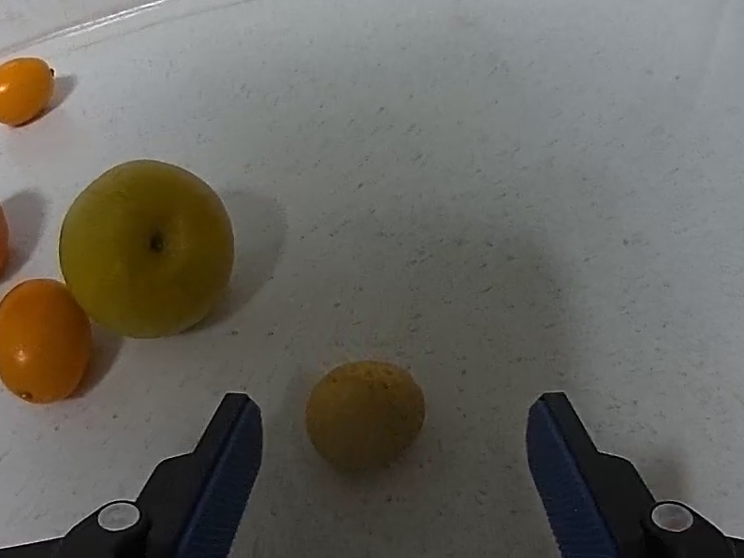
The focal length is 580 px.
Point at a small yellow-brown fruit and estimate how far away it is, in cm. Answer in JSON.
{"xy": [365, 415], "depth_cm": 12.0}
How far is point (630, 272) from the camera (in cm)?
16.9
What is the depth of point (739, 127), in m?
0.219
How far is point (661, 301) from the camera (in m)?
0.162
